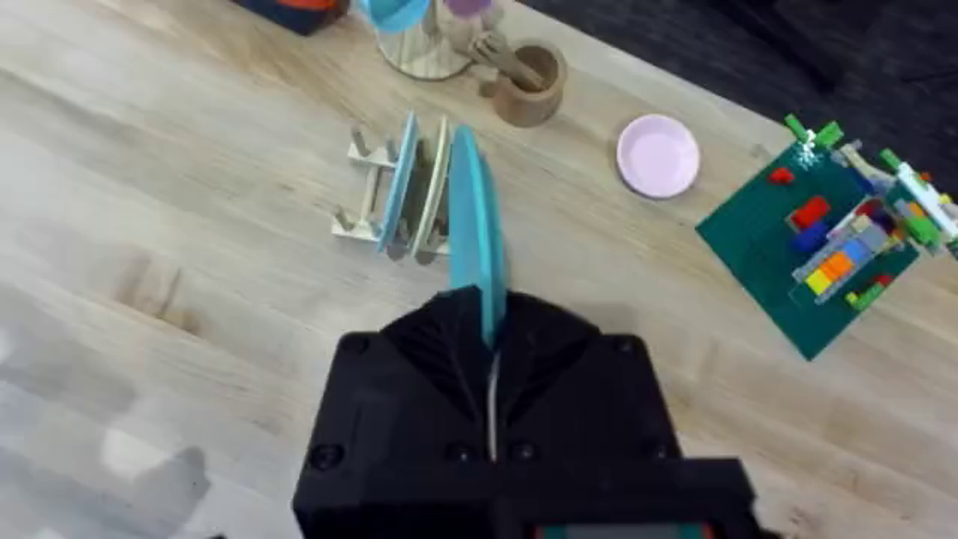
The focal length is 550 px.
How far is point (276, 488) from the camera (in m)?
0.45
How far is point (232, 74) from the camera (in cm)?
49.7
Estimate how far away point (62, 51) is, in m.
0.49
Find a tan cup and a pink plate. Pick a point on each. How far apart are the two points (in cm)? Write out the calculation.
Tan cup: at (527, 87), depth ≈ 47.9 cm
Pink plate: at (659, 156), depth ≈ 51.2 cm
Difference across the image ≈ 13.7 cm
Depth difference = 51.2 − 47.9 = 3.3 cm
Total distance = √(difference across the image² + depth difference²) = √(13.7² + 3.3²) = 14.1 cm
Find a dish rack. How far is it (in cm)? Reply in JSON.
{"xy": [361, 225], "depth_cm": 47.1}
